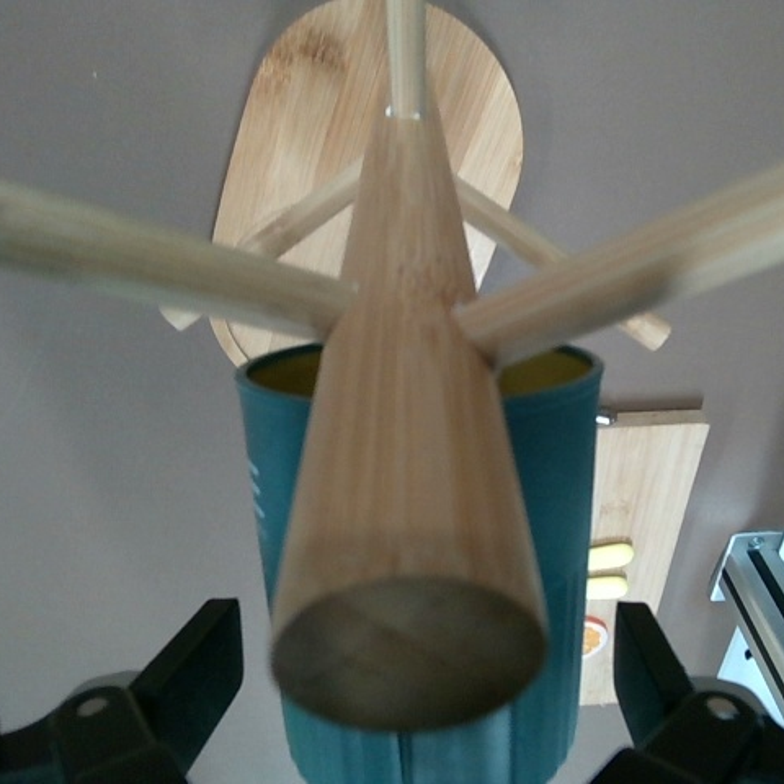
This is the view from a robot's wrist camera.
Estimate the left/right move needed to align the gripper with the cup @ (554, 490). Report lengths in centimeters.
=> right by 2.5
on the wrist cam picture how far up or down is the cup @ (554, 490) from where the fingers aim
Report lengths in centimeters.
=> up by 5.2
Give the depth of the cup @ (554, 490) relative to the camera. Report lengths in centimeters. Just the number.
=> 10.4
